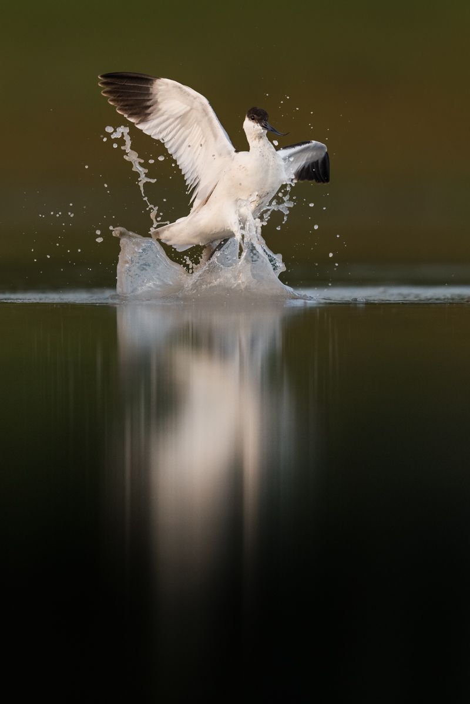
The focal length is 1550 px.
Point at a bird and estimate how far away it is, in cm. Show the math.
Pixel: (212, 157)
Opposite edges: (98, 77), (272, 197)
Span in the image = √((272 − 98)² + (197 − 77)²) = 211 px
Physical span ≈ 42.0 cm
Depth = focal length × physical span / span in the image = 1550 × 42.0 / 211 = 308.5 cm
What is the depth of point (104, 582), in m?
1.465
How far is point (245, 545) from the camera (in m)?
1.509
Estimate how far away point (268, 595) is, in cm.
145.6
